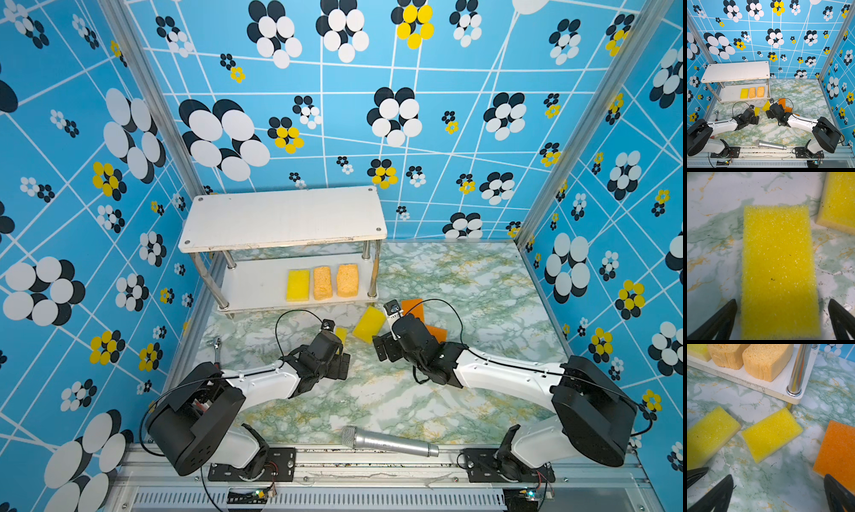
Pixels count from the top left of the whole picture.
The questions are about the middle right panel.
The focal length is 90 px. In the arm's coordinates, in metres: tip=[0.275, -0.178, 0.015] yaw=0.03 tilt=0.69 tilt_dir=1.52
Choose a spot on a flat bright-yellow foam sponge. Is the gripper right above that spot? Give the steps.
Flat bright-yellow foam sponge: at (778, 259)
Spot straight below the gripper: (781, 304)
Error right in the picture: about -0.003 m
Error up in the picture: about 0.040 m
Picture right, in the arm's axes = (cos(yaw), sin(yaw)) = (cos(0.03), sin(0.03)) = (1.000, 0.030)
Picture up, in the arm's axes = (-sin(yaw), cos(yaw)) = (-0.030, 1.000)
Move = error right * picture right + error up * picture up = -0.003 * (1.000, 0.030) + 0.040 * (-0.030, 1.000) = (-0.004, 0.040) m
Goal = tip + move = (0.275, -0.178) + (-0.004, 0.040) = (0.271, -0.138) m
Distance to move = sqrt((-0.004)^2 + 0.040^2) = 0.040 m
Lined up (within 0.02 m)? 0.040 >= 0.02, so no
